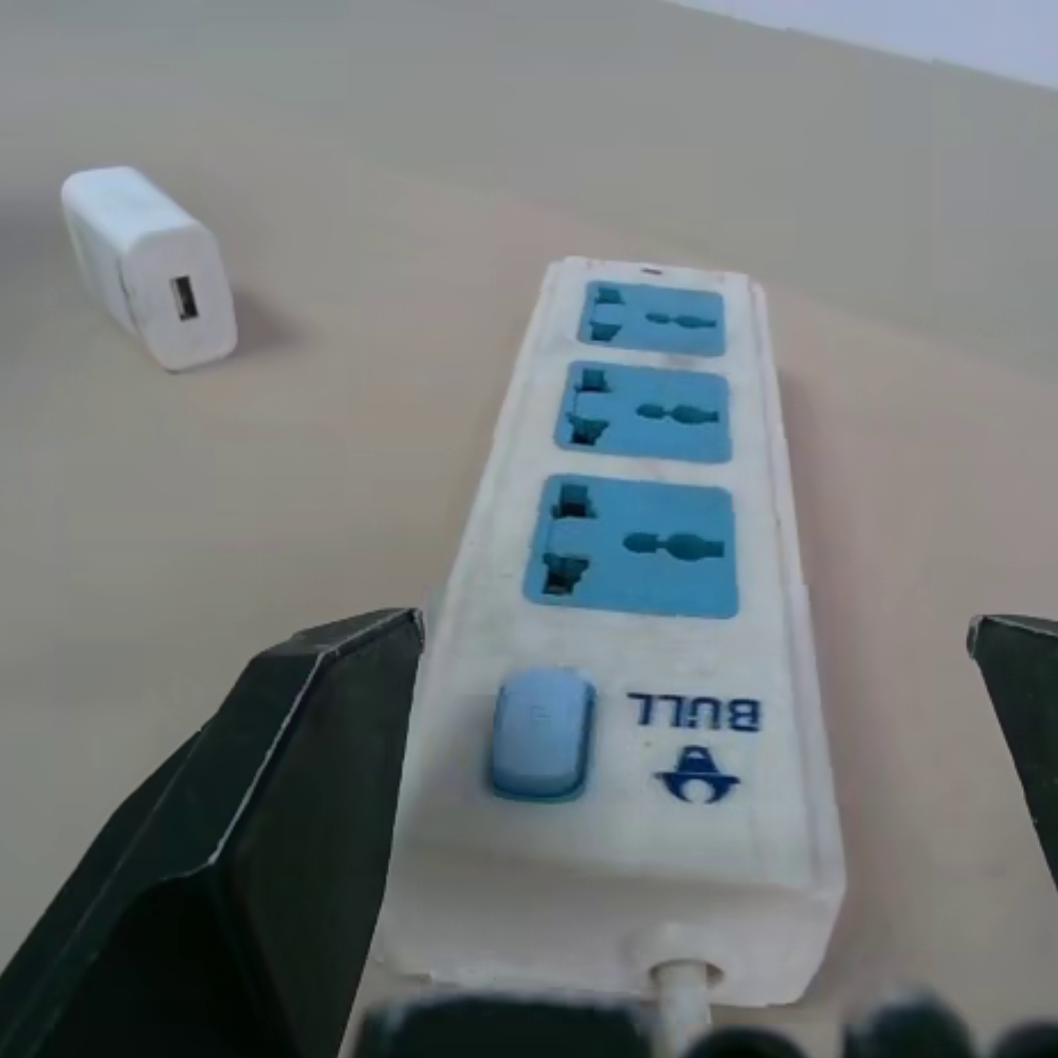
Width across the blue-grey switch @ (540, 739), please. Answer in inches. 0.5 inches
